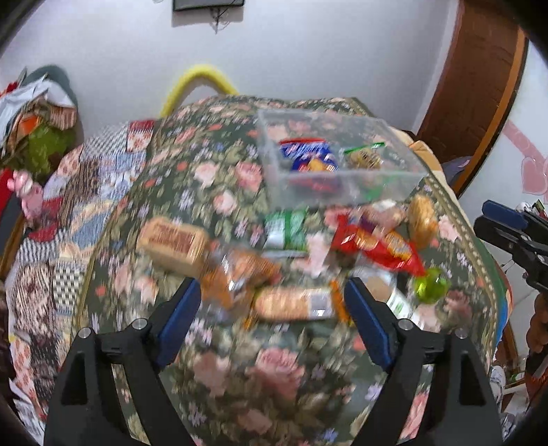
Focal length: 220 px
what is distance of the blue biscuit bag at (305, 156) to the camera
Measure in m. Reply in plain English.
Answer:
In this image, the depth of the blue biscuit bag at (305, 156) is roughly 0.300 m.
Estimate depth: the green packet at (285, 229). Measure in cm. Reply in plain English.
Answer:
From where the picture was taken, the green packet at (285, 229) is about 25.1 cm away.
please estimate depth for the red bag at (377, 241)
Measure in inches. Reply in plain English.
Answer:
From where the picture was taken, the red bag at (377, 241) is about 8.6 in away.
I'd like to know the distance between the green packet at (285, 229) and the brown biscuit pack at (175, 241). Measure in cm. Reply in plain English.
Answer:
The direct distance between the green packet at (285, 229) and the brown biscuit pack at (175, 241) works out to 12.4 cm.
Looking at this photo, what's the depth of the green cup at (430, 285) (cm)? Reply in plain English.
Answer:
The green cup at (430, 285) is at a depth of 20.7 cm.
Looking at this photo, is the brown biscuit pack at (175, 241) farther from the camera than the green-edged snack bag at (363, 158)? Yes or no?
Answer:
No
